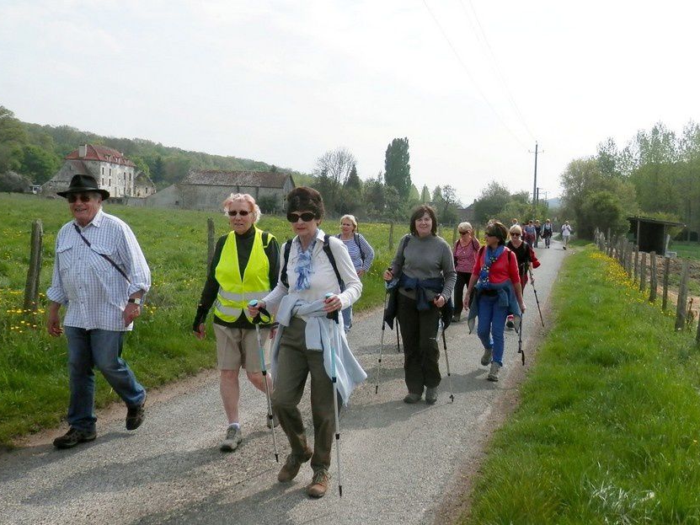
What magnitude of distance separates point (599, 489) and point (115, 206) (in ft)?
155

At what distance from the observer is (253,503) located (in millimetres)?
4072

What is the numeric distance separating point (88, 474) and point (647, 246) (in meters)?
48.2

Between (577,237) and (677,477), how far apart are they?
198ft

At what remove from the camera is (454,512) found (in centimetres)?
408

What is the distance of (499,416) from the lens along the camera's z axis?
622 centimetres

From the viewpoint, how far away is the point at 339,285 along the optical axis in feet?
14.7

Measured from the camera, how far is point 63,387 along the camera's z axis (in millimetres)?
5966

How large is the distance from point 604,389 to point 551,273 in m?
17.5

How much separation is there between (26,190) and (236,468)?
7371 cm

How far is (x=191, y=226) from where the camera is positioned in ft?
99.2

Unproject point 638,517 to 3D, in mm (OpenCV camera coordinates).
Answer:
(1704, 1506, 3606)

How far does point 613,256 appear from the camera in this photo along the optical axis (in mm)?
29808

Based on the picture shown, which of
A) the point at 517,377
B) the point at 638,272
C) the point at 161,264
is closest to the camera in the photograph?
the point at 517,377

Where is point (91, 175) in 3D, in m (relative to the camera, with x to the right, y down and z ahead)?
(-2.17, -0.73, 5.16)

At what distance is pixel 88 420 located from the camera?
5.12 meters

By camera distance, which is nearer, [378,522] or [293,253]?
[378,522]

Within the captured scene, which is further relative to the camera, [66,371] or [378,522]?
[66,371]

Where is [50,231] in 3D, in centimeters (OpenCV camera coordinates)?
(-1073, -112, 2213)

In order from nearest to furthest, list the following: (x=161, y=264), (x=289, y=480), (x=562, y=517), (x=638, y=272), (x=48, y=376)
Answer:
(x=562, y=517) < (x=289, y=480) < (x=48, y=376) < (x=161, y=264) < (x=638, y=272)

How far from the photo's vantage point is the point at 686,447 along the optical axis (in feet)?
15.7

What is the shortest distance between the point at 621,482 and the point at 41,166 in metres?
86.5

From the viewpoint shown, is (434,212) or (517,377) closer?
(434,212)
